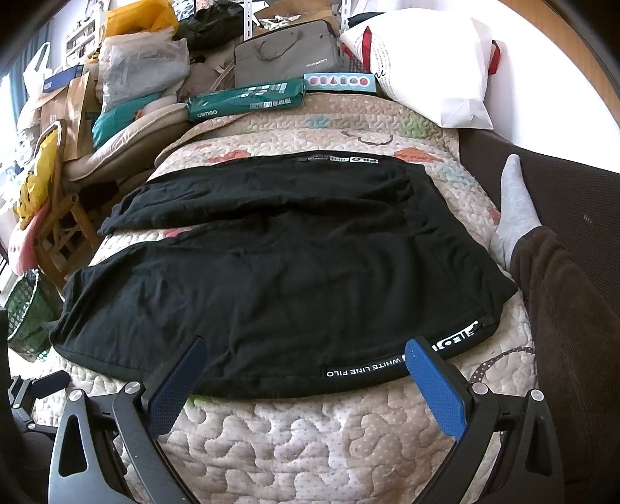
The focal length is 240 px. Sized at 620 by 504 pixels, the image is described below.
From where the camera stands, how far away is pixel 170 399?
0.222 ft

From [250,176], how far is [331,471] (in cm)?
36.5

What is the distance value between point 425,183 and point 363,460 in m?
0.327

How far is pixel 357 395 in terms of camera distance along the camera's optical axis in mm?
150

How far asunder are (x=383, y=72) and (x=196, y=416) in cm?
76.2

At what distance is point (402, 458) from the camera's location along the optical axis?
4.23 inches

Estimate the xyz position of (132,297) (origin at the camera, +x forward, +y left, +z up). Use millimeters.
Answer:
(198, 181, -31)

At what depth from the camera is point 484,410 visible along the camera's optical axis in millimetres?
49

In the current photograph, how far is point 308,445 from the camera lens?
12.3 cm

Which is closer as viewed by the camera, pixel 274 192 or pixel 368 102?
pixel 274 192

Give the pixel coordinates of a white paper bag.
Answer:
(426, 66)

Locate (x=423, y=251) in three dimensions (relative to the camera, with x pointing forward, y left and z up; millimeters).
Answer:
(228, -122, 16)

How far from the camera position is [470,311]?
175 mm

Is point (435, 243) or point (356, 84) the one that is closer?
point (435, 243)

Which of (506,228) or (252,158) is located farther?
(252,158)

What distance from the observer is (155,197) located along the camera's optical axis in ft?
0.969

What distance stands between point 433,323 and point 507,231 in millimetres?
222

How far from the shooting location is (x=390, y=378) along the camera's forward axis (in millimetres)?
150

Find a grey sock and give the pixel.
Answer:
[515, 209]
